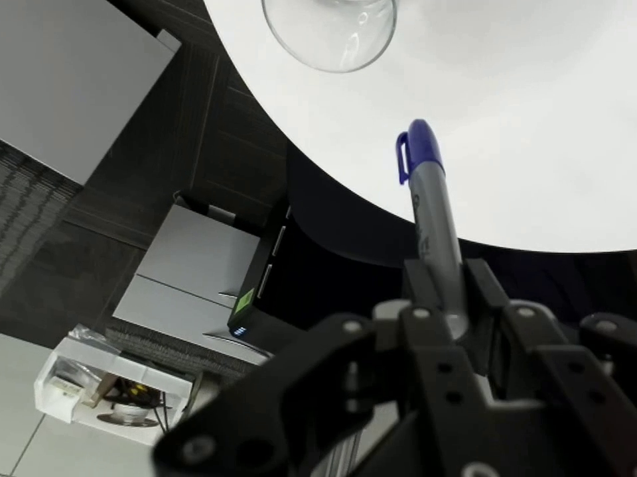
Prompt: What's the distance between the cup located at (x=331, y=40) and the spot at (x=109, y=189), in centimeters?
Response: 208.4 cm.

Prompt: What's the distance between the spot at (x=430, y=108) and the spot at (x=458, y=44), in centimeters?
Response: 6.7 cm.

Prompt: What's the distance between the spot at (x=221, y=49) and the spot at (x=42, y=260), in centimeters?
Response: 218.5 cm.

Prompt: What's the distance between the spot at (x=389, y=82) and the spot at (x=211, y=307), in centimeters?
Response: 150.9 cm.

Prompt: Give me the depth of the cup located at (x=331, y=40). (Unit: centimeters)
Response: 31.6 cm.

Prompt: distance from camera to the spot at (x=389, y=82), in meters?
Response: 0.422 m.

